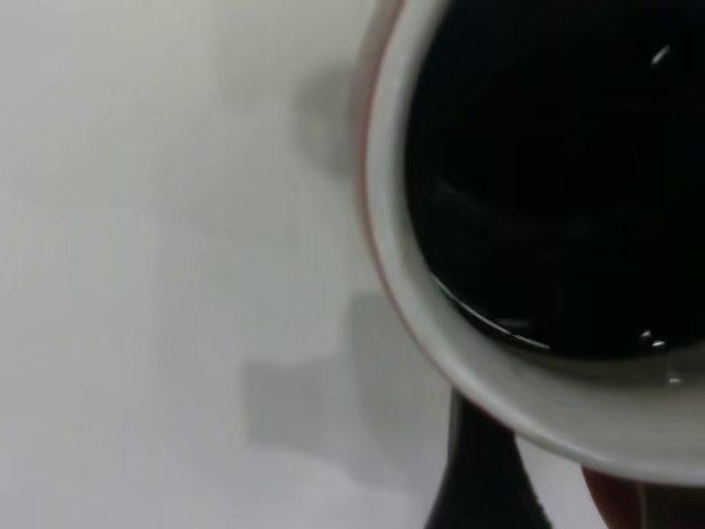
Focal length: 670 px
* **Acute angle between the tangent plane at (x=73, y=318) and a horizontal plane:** 0°
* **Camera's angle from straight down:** 15°
